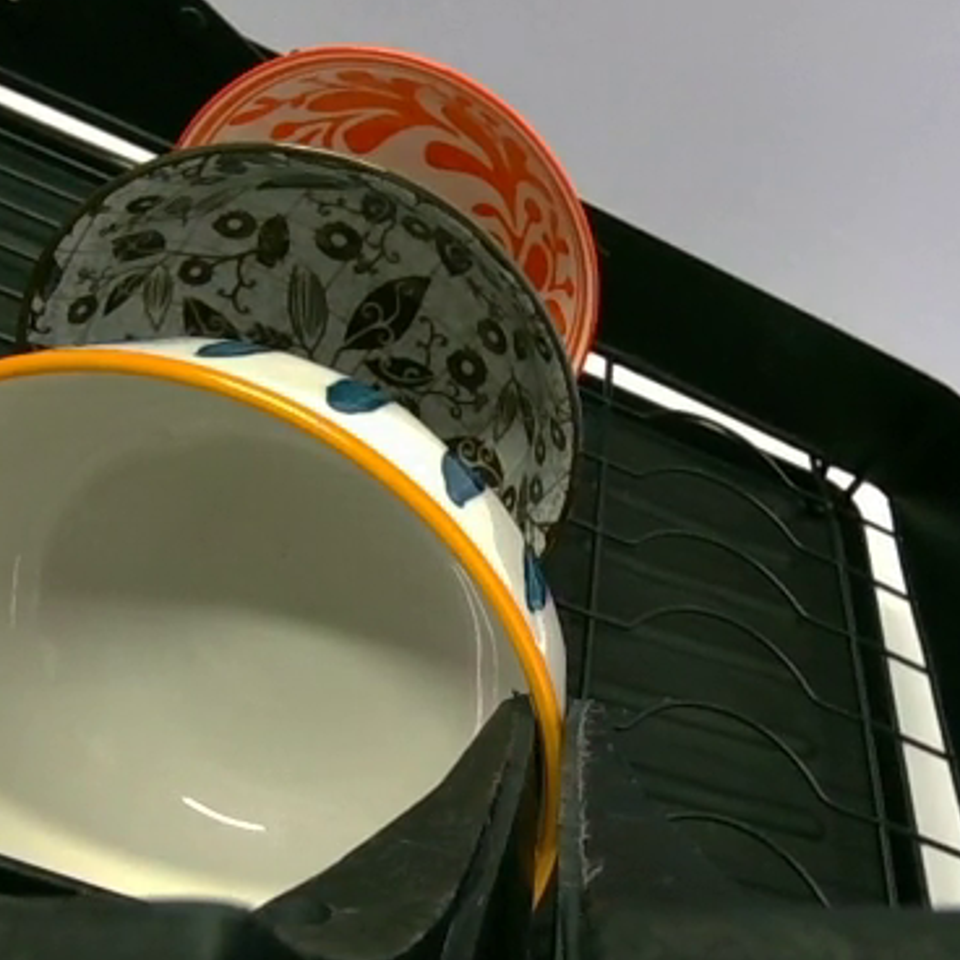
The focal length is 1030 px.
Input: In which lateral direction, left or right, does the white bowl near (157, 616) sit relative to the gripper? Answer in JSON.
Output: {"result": "left"}
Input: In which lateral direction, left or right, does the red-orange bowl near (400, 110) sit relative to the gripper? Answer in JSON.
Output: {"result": "left"}
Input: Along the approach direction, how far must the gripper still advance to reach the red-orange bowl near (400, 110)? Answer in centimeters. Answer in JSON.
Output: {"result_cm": 17.0}
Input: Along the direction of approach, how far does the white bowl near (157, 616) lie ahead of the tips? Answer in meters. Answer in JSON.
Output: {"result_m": 0.028}
